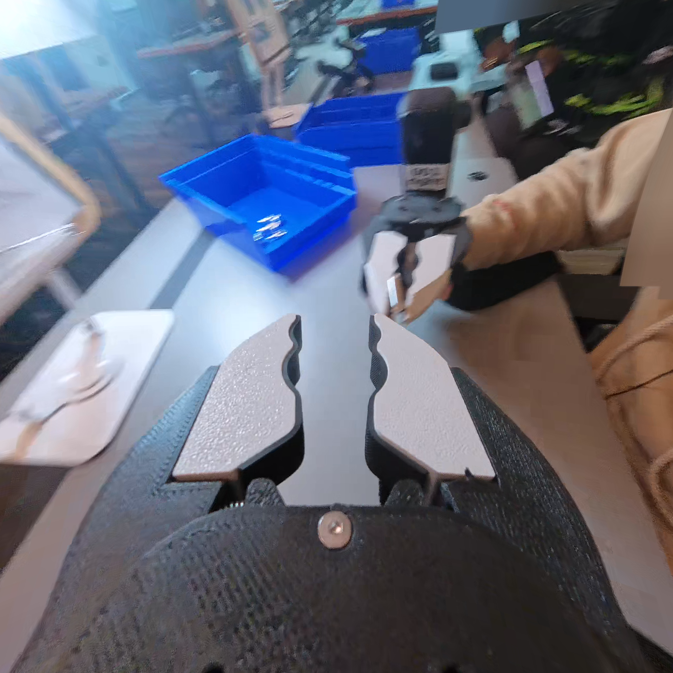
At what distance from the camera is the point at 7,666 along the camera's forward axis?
0.745 ft

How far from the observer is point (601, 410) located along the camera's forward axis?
0.280 metres

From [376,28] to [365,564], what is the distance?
317.4 centimetres

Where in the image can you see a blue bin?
(204, 189)

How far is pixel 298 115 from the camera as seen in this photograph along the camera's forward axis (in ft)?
3.370

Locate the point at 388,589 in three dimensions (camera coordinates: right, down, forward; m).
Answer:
(0.008, 0.039, 0.043)

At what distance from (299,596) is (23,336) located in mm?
2183

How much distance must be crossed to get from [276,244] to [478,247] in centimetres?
28.2

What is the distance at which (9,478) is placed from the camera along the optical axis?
0.319 metres

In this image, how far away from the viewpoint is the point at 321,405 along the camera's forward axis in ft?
1.061

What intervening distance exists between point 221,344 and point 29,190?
9.81 inches

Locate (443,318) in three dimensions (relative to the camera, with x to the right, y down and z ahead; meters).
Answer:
(0.141, -0.023, 0.373)

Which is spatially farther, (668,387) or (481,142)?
(481,142)

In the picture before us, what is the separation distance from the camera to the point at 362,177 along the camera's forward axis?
0.630 metres

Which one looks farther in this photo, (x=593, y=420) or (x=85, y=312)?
(x=85, y=312)

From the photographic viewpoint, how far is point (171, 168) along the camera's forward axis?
107.43 inches

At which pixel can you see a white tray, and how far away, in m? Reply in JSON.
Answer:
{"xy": [138, 346], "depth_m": 0.408}

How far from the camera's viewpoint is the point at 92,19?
0.421m

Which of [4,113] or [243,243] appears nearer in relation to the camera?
[4,113]
